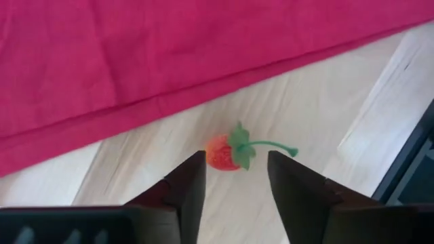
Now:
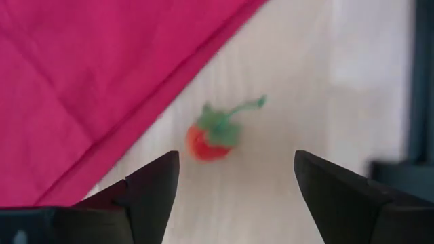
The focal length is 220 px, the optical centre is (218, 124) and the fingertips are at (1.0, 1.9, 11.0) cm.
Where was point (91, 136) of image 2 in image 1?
[117, 97]
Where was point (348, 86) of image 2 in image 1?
[348, 157]
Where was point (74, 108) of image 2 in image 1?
[113, 61]
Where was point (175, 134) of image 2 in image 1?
[196, 131]
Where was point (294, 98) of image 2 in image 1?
[307, 150]
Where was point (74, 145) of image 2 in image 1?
[95, 97]
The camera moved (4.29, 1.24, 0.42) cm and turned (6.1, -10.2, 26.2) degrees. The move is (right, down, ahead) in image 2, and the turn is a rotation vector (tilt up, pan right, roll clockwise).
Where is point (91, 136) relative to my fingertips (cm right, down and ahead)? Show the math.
Same point in image 1: (117, 97)
Lens distortion: small
Without the rotation = (117, 97) rotated by (-6.1, 10.2, -26.2) degrees = (164, 157)
Parallax in x = 164 - 91 = 73 px
Pixels from centre = 164 - 218 = -54 px
Depth = (focal length · move right - pixels from centre · move ahead) / parallax = (220 · 4.29 - (-54) · 0.42) / 73 = (943.8 - (-22.68)) / 73 = 966.48 / 73 = 13.2 cm
Right of the camera = (x - centre x) · depth / focal length = (91 - 218) · 13.2 / 220 = -7.6 cm
Down from the camera = (y - centre y) · depth / focal length = (136 - 124) · 13.2 / 220 = 0.7 cm
From the fingertips = (right, down, depth) - fingertips = (-7.6, 0.7, 13.2) - (1.0, 1.9, 11.0) = (-8.6, -1.2, 2.2) cm
Is that point where the fingertips would close? no
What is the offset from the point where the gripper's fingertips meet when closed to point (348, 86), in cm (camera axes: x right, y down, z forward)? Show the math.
Same point in image 1: (348, 157)
Lens distortion: small
Without the rotation = (348, 157) rotated by (-6.1, 10.2, -26.2) degrees = (415, 107)
Parallax in x = 415 - 348 = 67 px
Pixels from centre = 415 - 218 = 197 px
Depth = (focal length · move right - pixels from centre · move ahead) / parallax = (220 · 4.29 - 197 · 0.42) / 67 = (943.8 - 82.74) / 67 = 861.06 / 67 = 12.9 cm
Right of the camera = (x - centre x) · depth / focal length = (348 - 218) · 12.9 / 220 = 7.6 cm
Down from the camera = (y - centre y) · depth / focal length = (86 - 124) · 12.9 / 220 = -2.2 cm
From the fingertips = (right, down, depth) - fingertips = (7.6, -2.2, 12.9) - (1.0, 1.9, 11.0) = (6.6, -4.1, 1.9) cm
Is that point where the fingertips would close? no
